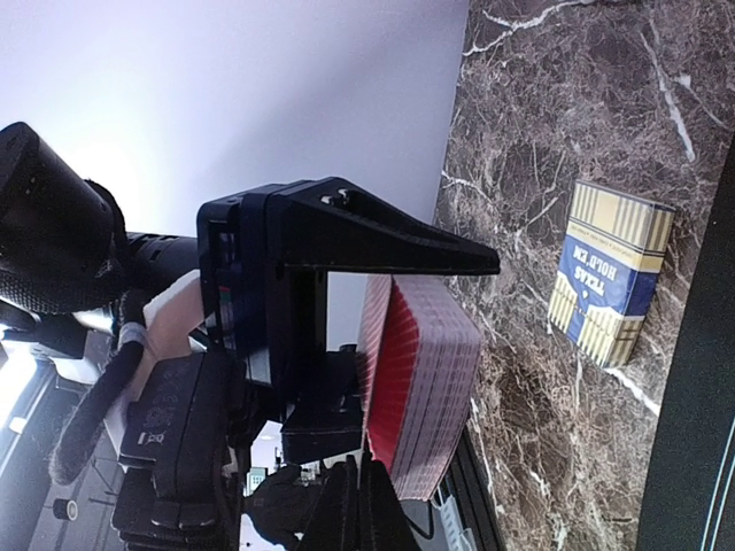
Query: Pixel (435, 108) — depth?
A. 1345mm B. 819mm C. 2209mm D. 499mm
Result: D. 499mm
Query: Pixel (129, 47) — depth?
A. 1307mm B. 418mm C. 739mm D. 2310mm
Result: B. 418mm
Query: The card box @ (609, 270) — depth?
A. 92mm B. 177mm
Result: B. 177mm
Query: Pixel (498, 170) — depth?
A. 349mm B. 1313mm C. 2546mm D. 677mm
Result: A. 349mm
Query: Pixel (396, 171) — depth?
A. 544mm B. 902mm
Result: A. 544mm
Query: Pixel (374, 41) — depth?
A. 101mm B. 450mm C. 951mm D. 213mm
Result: B. 450mm
